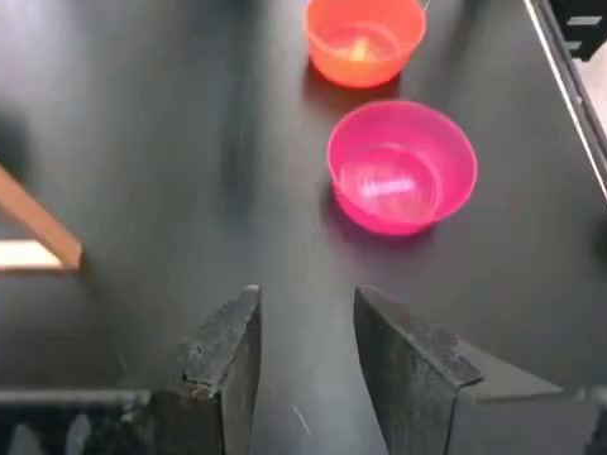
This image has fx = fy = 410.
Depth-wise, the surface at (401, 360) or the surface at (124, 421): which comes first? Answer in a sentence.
Pretty sure it's the surface at (124, 421).
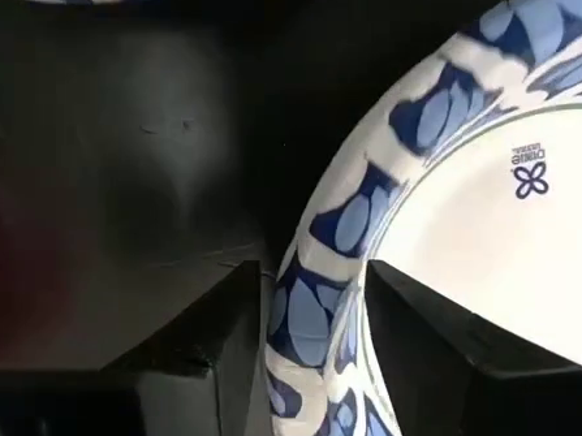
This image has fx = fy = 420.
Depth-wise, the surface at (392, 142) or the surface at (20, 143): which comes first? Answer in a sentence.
Pretty sure it's the surface at (392, 142).
